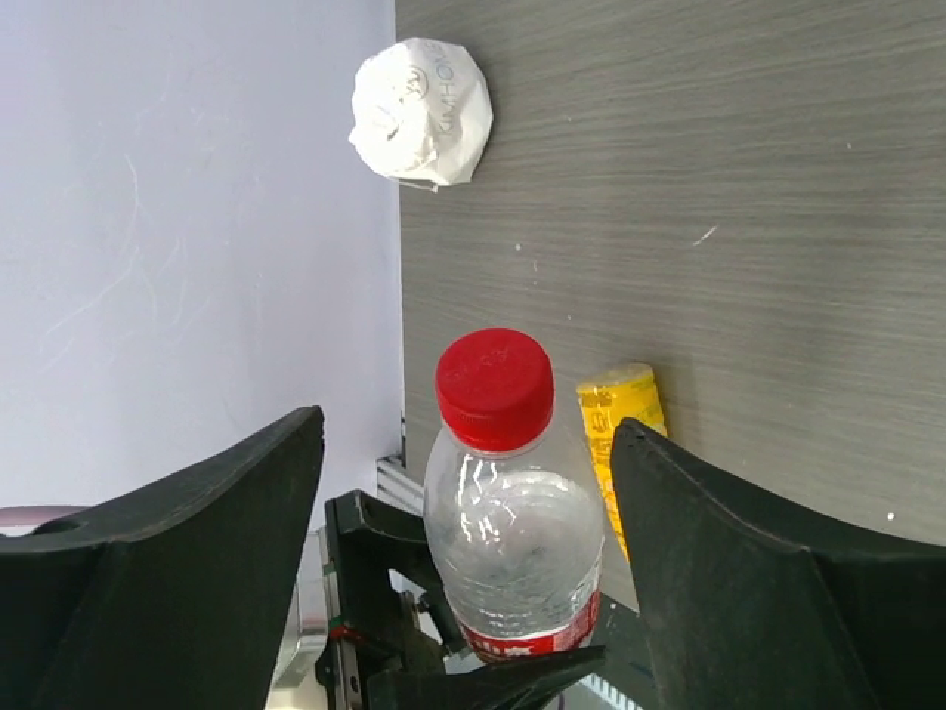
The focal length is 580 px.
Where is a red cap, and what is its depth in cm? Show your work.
Position in the image: (494, 383)
Edge pixels: (494, 329), (494, 450)
Size in pixels = 450 - 329 = 121 px
Actual size ~ 3.3 cm
Depth = focal length * actual size / size in pixels = 580 * 3.3 / 121 = 15.8 cm
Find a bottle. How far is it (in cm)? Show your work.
Position in the image: (513, 509)
Edge pixels: (425, 504), (594, 480)
Size in pixels = sqrt((594 - 425)**2 + (504 - 480)**2) = 171 px
Actual size ~ 5.8 cm
Depth = focal length * actual size / size in pixels = 580 * 5.8 / 171 = 19.7 cm
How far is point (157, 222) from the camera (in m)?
0.64
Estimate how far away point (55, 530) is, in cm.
7.2
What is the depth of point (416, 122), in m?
0.56
